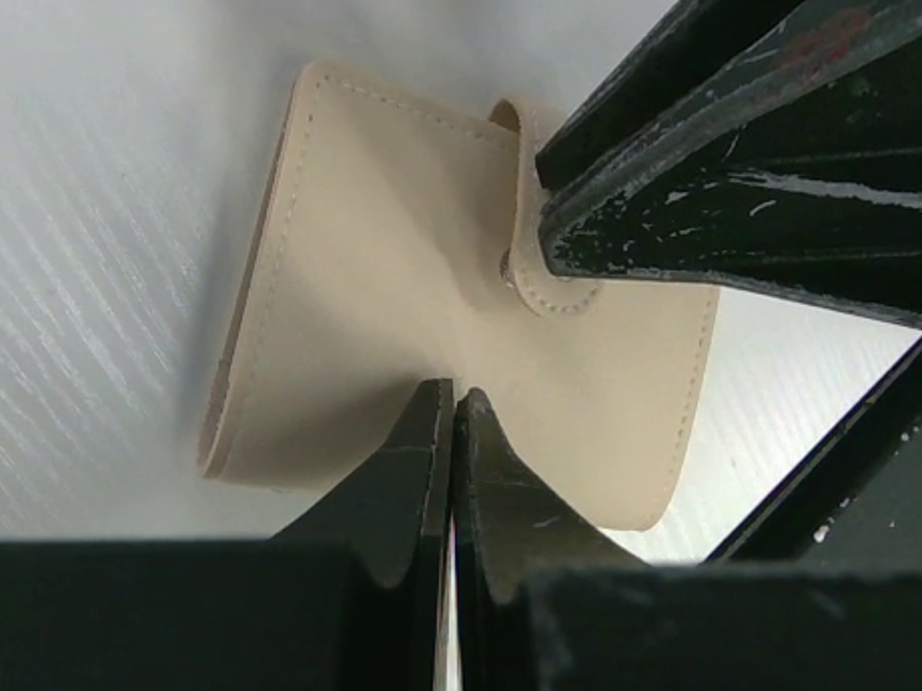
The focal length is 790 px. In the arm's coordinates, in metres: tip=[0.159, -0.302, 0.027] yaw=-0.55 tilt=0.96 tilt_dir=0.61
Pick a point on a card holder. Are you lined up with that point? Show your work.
Card holder: at (385, 297)
Where the gripper would land, going straight down: (414, 398)
Error right in the picture ≈ -0.012 m
Error up in the picture ≈ 0.022 m
Picture right, in the arm's axes = (cos(yaw), sin(yaw)) = (cos(-0.55), sin(-0.55)) = (0.853, -0.523)
Picture up, in the arm's axes = (-sin(yaw), cos(yaw)) = (0.523, 0.853)
Move = error right × picture right + error up × picture up = -0.012 × (0.853, -0.523) + 0.022 × (0.523, 0.853) = (0.001, 0.025) m
Target = tip + move = (0.159, -0.302) + (0.001, 0.025) = (0.160, -0.277) m
Length of the move = √(0.001² + 0.025²) = 0.025 m
Lined up (within 0.02 m)? 0.025 ≥ 0.02, so no
